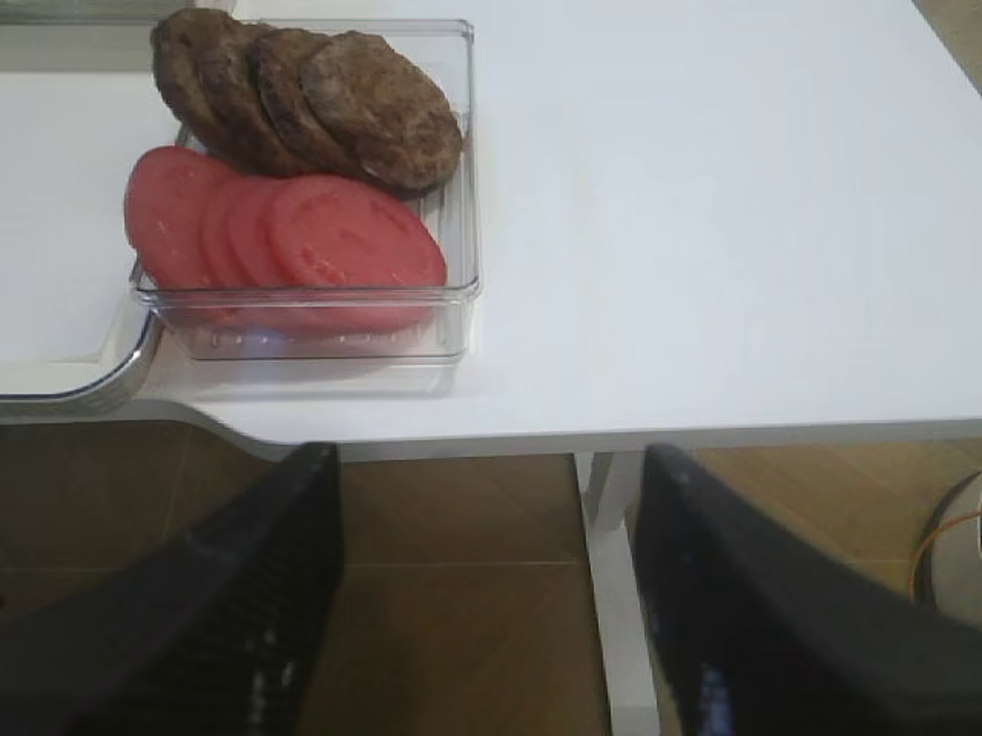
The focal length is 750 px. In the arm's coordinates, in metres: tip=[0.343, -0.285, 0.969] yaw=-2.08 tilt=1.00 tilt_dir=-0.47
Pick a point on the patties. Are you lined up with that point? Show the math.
Patties: pixel (309, 92)
Going straight down, the gripper lands at: (518, 694)
Error right in the picture: about -0.086 m
Error up in the picture: about 0.230 m
Picture right, in the arm's axes = (cos(yaw), sin(yaw)) = (cos(-2.08), sin(-2.08)) = (-0.487, -0.873)
Picture up, in the arm's axes = (-sin(yaw), cos(yaw)) = (0.873, -0.487)
Move = error right * picture right + error up * picture up = -0.086 * (-0.487, -0.873) + 0.230 * (0.873, -0.487) = (0.243, -0.037) m
New position = tip + move = (0.343, -0.285) + (0.243, -0.037) = (0.586, -0.322) m
Length of the move = sqrt(0.243^2 + (-0.037)^2) = 0.246 m
Lined up (within 0.02 m)? 0.246 >= 0.02, so no
